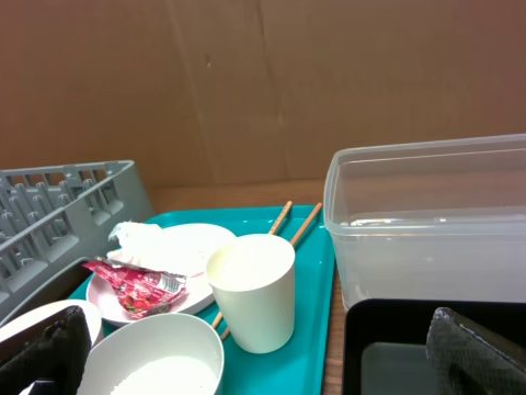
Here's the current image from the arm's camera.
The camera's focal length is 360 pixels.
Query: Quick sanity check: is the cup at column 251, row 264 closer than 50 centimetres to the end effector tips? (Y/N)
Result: Y
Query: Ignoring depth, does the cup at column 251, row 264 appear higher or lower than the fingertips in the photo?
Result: higher
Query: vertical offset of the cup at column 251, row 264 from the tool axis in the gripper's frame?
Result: 12.9 centimetres down
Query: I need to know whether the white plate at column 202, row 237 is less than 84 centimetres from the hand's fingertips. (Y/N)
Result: Y
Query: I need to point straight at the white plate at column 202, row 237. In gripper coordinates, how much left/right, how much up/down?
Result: 7.7 centimetres left, then 18.3 centimetres down
